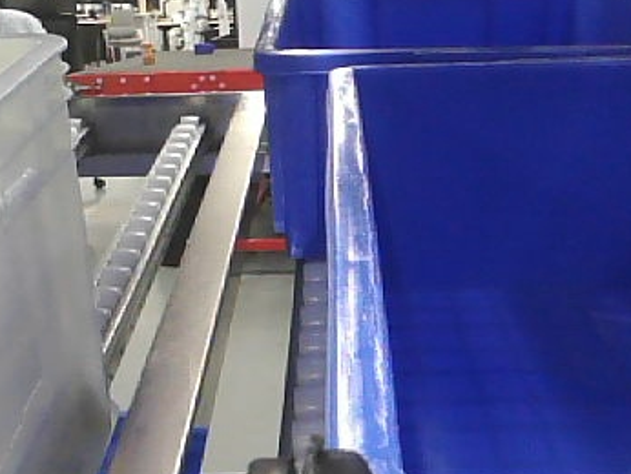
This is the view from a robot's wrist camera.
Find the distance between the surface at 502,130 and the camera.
From the viewpoint of this photo, the surface at 502,130 is 613 mm away.
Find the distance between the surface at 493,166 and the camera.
From the viewpoint of this photo, the surface at 493,166 is 624 mm away.
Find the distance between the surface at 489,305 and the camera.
From the viewpoint of this photo, the surface at 489,305 is 640 mm away.
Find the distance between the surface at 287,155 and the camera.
From the viewpoint of this photo, the surface at 287,155 is 676 mm away.
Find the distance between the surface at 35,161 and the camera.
From the viewpoint of this photo, the surface at 35,161 is 389 mm away.
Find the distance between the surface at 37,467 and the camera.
From the viewpoint of this photo, the surface at 37,467 is 411 mm away.
